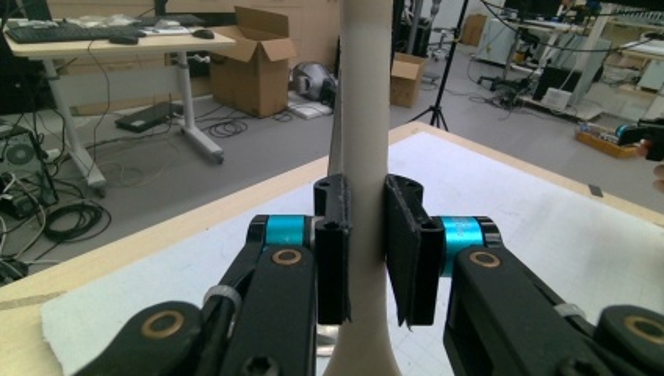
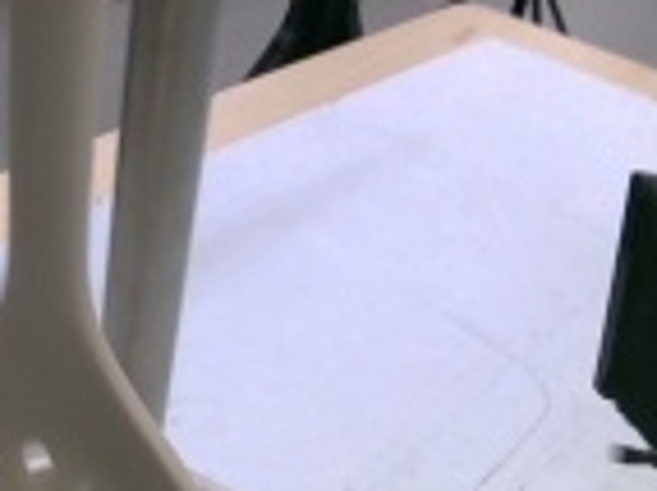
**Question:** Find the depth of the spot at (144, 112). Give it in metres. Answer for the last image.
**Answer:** About 0.199 m

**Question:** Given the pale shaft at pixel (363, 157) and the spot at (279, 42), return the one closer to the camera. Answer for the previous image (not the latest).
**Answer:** The pale shaft at pixel (363, 157)

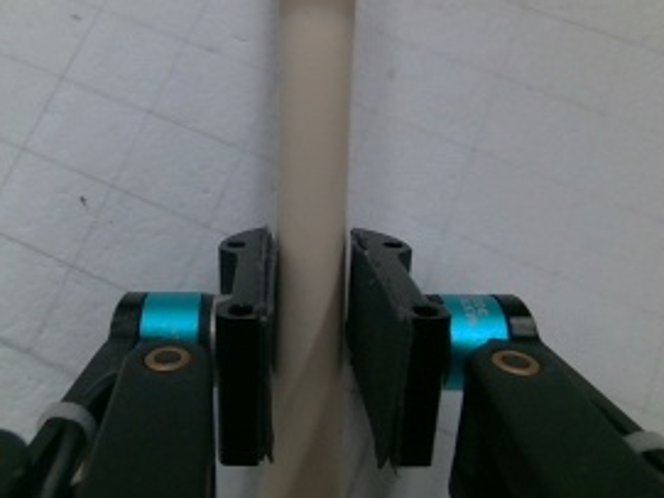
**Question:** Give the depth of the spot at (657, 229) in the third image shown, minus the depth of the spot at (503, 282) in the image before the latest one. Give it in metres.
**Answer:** -0.398 m

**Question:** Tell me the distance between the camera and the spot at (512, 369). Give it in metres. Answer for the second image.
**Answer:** About 0.464 m

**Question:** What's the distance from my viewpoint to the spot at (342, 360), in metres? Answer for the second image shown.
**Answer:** About 0.445 m

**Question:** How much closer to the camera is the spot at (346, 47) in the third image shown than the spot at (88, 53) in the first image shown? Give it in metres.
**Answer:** 1.092 m

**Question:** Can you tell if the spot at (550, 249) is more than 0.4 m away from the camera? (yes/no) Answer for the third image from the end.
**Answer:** Yes

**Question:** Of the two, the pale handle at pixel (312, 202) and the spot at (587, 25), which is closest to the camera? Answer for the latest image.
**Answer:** The pale handle at pixel (312, 202)

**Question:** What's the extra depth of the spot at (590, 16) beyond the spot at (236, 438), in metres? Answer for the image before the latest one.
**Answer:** About 2.350 m

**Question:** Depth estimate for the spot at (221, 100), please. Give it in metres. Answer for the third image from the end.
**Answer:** About 2.564 m

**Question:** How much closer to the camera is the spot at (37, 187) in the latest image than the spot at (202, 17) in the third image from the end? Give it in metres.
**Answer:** 2.260 m

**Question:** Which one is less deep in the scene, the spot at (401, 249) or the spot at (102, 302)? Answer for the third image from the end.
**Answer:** The spot at (401, 249)

